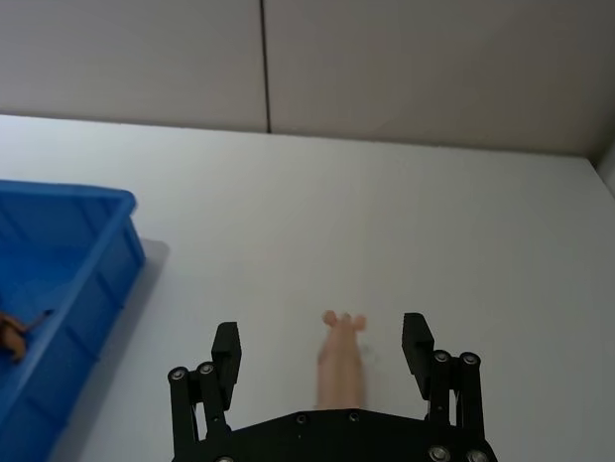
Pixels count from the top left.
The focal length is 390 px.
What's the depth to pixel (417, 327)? 16.2 centimeters
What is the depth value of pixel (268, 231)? 40.0 centimeters
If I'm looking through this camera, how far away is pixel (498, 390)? 28.4 centimeters
